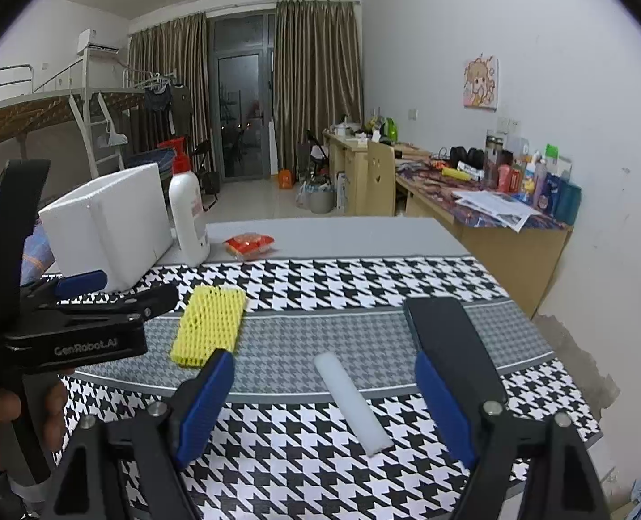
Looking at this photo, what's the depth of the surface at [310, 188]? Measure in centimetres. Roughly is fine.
253
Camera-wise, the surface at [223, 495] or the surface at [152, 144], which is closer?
surface at [223, 495]
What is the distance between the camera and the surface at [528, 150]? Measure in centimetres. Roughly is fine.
84
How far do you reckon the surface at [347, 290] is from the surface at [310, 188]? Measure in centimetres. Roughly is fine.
230
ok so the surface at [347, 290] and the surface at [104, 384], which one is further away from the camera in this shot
surface at [347, 290]
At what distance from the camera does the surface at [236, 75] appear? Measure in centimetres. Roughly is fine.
310
